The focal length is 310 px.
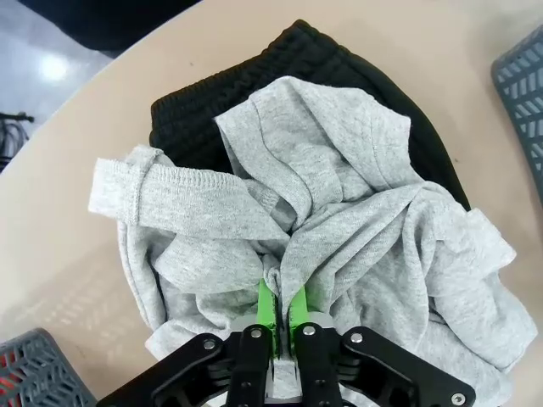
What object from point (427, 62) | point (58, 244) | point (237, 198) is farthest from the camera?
point (58, 244)

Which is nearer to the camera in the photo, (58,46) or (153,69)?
(153,69)

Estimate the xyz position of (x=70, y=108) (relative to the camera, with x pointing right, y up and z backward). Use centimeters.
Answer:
(-16.7, 8.0, -21.1)

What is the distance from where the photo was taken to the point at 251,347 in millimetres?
93

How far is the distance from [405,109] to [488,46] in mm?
141

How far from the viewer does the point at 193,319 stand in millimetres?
152

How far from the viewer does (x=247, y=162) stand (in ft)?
0.446

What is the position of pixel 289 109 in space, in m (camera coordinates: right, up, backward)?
(0.009, 0.043, -0.137)

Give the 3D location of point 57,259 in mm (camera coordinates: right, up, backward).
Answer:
(-185, -48, -218)

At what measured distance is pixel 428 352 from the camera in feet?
0.491

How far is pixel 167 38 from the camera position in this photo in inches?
8.00

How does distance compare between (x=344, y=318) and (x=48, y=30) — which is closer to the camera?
(x=344, y=318)

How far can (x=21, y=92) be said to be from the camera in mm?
1119

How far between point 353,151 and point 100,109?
0.193 meters

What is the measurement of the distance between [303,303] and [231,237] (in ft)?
0.136

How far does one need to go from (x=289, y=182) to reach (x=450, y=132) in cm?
14.5

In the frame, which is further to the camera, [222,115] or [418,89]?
[418,89]

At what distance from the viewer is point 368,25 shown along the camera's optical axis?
0.195 meters

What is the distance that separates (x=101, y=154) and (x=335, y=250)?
0.186m

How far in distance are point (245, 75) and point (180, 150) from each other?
2.03 inches

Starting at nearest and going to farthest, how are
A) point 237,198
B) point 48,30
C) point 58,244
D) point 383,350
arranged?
point 383,350, point 237,198, point 58,244, point 48,30

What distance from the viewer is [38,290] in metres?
0.222

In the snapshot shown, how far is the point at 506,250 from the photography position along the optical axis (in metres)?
0.135
